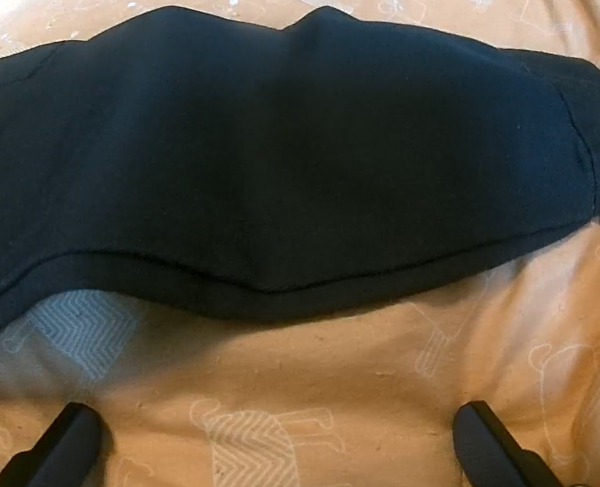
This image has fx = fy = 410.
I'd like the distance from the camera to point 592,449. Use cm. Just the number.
8.3
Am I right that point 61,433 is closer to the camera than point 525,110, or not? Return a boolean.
true
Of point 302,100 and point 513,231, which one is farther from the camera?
point 302,100
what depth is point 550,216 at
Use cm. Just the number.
11.9
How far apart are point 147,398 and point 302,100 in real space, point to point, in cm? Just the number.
11.0
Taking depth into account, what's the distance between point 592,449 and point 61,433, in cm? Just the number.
14.3
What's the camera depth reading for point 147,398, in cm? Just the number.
10.0
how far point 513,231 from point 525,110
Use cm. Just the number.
5.4
